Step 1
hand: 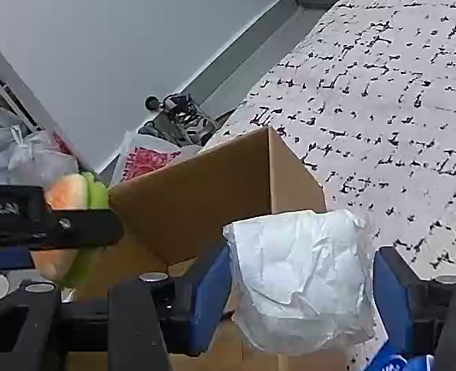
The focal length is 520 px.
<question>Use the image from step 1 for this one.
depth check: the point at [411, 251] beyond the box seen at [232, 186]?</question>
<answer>no</answer>
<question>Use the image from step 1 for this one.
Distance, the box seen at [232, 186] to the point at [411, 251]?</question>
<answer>13.7cm</answer>
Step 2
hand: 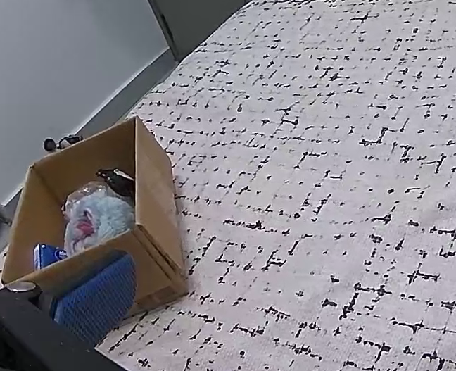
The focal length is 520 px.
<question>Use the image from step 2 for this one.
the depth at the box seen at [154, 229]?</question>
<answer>45.5cm</answer>
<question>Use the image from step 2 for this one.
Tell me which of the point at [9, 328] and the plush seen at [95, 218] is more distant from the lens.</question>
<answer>the plush seen at [95, 218]</answer>
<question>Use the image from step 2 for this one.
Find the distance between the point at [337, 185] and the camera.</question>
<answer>50.2cm</answer>
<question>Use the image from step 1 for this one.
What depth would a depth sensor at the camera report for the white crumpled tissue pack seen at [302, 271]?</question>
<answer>13.5cm</answer>
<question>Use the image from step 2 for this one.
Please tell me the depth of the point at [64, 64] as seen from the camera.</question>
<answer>169.5cm</answer>
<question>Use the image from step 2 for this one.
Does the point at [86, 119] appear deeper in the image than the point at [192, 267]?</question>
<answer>yes</answer>
